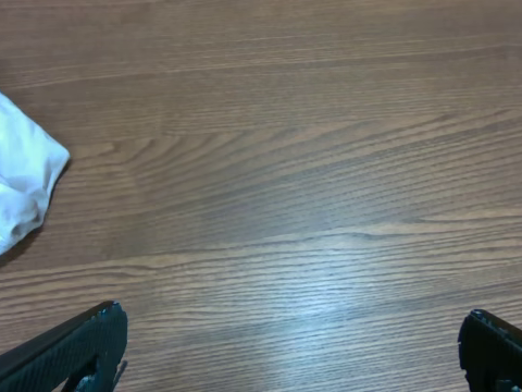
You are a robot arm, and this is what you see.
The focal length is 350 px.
The distance separating the cloth at (x=5, y=158) from the fingertips is 322 millimeters.
